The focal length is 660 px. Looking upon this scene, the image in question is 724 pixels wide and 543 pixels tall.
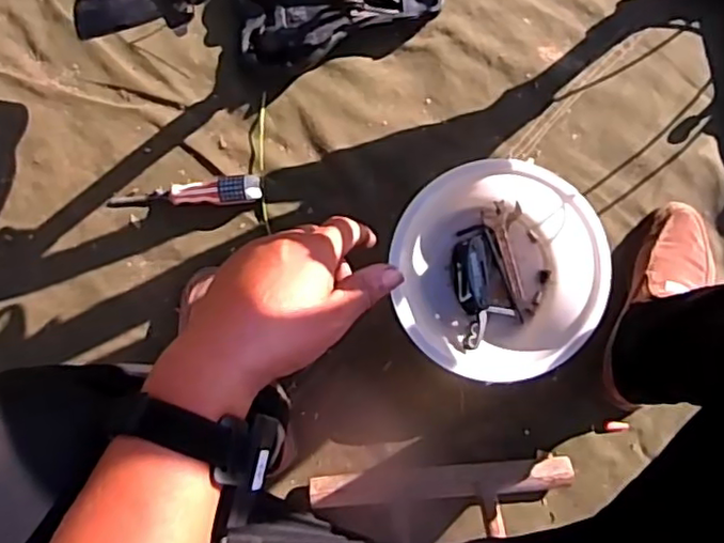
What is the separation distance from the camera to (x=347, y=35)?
0.811m

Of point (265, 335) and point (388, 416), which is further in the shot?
point (388, 416)

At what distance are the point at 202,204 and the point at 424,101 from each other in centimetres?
30.7

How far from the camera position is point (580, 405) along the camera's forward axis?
83.0 centimetres

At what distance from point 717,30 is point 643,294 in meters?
0.341

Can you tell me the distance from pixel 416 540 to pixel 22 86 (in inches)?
28.71

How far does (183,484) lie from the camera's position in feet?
1.119

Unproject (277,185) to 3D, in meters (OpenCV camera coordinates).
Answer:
(-0.106, -0.108, 0.827)

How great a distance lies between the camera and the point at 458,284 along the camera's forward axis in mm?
823

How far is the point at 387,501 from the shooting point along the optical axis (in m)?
0.806

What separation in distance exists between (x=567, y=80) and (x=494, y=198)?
0.185 metres

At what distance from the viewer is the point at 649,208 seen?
0.837m

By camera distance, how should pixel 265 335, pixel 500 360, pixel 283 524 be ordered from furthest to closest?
pixel 500 360 → pixel 283 524 → pixel 265 335

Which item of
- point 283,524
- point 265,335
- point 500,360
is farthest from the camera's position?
point 500,360

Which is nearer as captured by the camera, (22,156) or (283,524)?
(283,524)

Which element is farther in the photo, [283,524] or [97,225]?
[97,225]

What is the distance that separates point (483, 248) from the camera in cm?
81.5

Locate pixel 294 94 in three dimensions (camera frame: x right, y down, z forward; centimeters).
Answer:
(-8.5, -22.2, 83.1)

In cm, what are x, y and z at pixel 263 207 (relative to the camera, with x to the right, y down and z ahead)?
(-12.4, -8.0, 82.7)

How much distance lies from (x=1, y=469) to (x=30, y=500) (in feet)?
0.076

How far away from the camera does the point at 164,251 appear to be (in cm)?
83.6

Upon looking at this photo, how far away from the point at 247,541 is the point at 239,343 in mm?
141

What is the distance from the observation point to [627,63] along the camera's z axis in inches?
32.56
